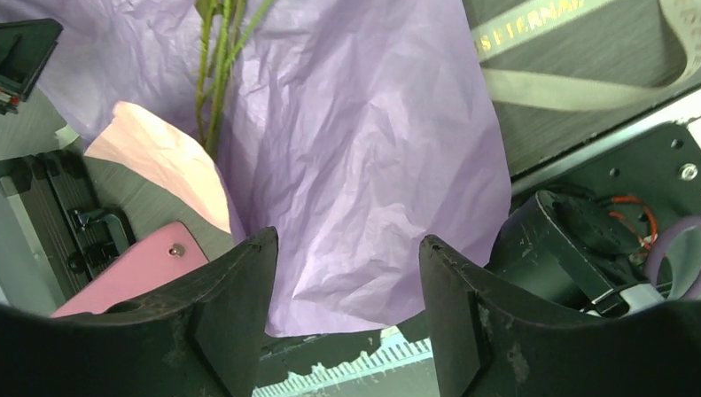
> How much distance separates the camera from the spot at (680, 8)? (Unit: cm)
24.3
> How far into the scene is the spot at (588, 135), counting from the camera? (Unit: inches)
11.4
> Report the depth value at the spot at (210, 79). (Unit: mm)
428
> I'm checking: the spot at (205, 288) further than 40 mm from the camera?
Yes.
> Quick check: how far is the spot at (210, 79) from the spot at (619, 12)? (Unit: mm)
381
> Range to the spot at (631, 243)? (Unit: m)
0.221
